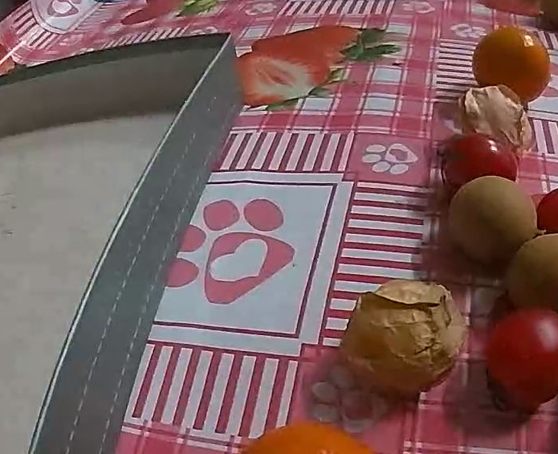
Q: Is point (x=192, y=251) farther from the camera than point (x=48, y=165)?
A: nope
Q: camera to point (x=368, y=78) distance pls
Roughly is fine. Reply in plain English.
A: Point (x=368, y=78) has a depth from the camera of 22 cm.
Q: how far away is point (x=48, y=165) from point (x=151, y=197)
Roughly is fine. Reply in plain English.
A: The real-world distance between point (x=151, y=197) and point (x=48, y=165) is approximately 11 cm.
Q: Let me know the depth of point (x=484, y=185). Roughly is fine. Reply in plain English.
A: Seen from the camera, point (x=484, y=185) lies at a depth of 13 cm.
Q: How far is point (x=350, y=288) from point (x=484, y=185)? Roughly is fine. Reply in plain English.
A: The distance of point (x=350, y=288) from point (x=484, y=185) is about 5 cm.
